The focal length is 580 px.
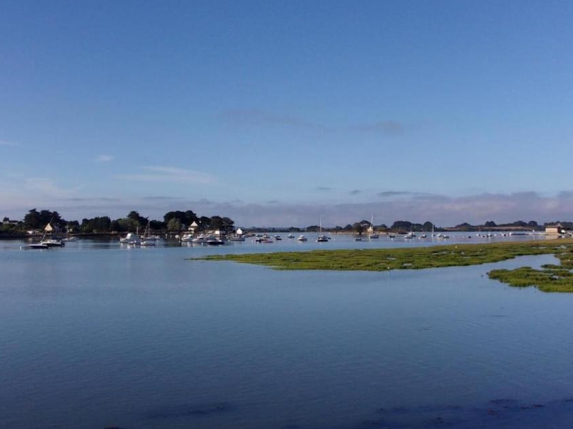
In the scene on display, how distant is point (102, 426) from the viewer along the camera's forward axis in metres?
13.5

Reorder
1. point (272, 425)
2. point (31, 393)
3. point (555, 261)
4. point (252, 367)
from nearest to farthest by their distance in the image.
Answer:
point (272, 425)
point (31, 393)
point (252, 367)
point (555, 261)

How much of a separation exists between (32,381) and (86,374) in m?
1.58

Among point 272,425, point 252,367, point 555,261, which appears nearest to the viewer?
point 272,425

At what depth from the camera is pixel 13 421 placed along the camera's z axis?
545 inches

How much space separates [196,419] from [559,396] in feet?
32.4

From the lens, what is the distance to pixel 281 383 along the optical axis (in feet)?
56.4

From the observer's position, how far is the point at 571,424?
1380cm

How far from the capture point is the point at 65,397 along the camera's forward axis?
15.8 meters

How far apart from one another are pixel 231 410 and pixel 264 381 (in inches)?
109

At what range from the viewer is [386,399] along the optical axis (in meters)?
15.7

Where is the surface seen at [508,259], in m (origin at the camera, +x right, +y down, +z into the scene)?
(29.29, 5.95, 77.35)

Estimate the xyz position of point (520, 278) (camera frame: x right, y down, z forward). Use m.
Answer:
(18.53, 5.05, 46.26)

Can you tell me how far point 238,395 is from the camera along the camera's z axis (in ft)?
52.5

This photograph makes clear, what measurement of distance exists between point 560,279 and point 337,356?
3045 cm

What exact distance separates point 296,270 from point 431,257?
83.2 ft

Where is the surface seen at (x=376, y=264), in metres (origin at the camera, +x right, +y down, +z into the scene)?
(9.95, 5.60, 64.67)

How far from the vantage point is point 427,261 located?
68.5 meters

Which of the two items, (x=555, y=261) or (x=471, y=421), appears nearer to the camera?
(x=471, y=421)

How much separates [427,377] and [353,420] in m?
4.76

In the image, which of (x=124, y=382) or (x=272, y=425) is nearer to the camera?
(x=272, y=425)

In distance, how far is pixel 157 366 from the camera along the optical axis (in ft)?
63.0
